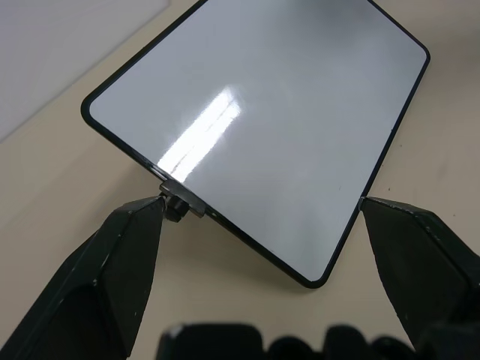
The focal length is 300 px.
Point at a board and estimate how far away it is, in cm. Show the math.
Position in the image: (270, 119)
Edge pixels: (175, 22), (376, 172)
Size in the image = sqrt((376 - 175)**2 + (172 - 22)**2) = 251 px
Real size ~ 18.9 cm
Depth = focal length * real size / size in the image = 300 * 18.9 / 251 = 22.6 cm
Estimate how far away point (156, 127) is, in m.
0.185
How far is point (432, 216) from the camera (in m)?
0.074
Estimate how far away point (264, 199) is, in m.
0.200
